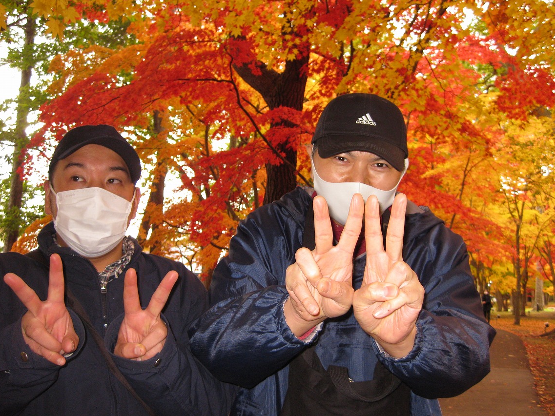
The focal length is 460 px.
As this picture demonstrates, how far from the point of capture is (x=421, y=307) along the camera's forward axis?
4.67 ft

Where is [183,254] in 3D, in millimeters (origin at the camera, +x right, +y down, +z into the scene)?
(-3447, 1705, 16919)

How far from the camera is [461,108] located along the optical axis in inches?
299

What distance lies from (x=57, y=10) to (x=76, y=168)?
183cm

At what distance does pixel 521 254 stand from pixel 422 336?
2624 centimetres

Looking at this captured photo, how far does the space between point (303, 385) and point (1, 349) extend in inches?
42.7

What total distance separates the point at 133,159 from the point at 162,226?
9.94 m

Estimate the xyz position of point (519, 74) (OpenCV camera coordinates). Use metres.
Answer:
(4.20, -2.33, 7.98)

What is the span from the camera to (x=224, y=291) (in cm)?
179

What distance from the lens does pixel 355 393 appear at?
156 cm

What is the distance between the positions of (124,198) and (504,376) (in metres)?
9.17

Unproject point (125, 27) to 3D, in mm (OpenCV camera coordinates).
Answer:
(-4531, -5405, 13657)

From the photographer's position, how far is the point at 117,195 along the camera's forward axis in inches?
93.0

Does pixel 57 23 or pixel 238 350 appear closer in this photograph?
pixel 238 350

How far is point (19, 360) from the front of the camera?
161cm

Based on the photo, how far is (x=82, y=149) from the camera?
91.7 inches

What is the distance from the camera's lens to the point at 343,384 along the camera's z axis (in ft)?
5.18

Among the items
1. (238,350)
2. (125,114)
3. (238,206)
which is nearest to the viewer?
(238,350)

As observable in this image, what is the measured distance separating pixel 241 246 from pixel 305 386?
586 millimetres

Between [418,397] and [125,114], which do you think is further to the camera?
[125,114]

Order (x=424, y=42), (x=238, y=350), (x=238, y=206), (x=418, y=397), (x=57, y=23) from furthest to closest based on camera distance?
1. (x=238, y=206)
2. (x=424, y=42)
3. (x=57, y=23)
4. (x=418, y=397)
5. (x=238, y=350)

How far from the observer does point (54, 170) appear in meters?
2.36
